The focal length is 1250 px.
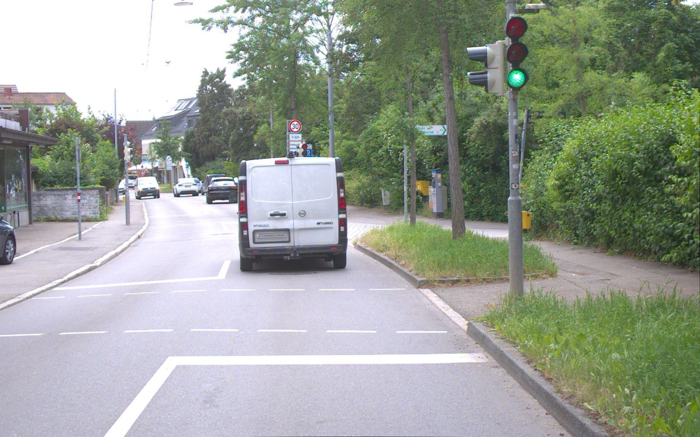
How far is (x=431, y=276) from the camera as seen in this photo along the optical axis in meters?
17.7

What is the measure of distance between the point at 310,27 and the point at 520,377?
50.1m

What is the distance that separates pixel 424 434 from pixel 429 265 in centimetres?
1073

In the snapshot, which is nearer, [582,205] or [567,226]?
[582,205]

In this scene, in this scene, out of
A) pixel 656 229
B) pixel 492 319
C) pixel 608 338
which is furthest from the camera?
pixel 656 229

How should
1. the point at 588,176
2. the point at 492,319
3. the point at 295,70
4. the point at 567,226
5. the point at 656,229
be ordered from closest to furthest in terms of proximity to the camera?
the point at 492,319, the point at 656,229, the point at 588,176, the point at 567,226, the point at 295,70

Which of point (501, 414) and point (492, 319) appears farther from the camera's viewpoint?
point (492, 319)

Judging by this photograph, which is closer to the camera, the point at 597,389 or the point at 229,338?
the point at 597,389

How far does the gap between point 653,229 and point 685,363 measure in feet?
43.9

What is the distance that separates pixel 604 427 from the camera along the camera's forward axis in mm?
7232

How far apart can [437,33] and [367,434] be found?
1339 centimetres

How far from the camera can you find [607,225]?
76.8 feet

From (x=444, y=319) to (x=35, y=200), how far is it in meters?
41.2

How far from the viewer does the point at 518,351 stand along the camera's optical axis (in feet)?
33.4

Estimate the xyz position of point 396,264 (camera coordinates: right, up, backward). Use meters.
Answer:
(0.86, -0.88, -22.01)

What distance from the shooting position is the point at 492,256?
1807 centimetres

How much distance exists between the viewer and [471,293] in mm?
16432

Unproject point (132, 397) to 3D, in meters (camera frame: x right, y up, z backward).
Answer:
(-1.55, -1.31, -8.95)

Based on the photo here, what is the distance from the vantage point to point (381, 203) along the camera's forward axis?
57413 millimetres

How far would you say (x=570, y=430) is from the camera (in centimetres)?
770

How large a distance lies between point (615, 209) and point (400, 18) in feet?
17.1

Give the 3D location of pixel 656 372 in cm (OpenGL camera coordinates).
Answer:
(190, -97, -768)

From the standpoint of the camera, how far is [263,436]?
299 inches
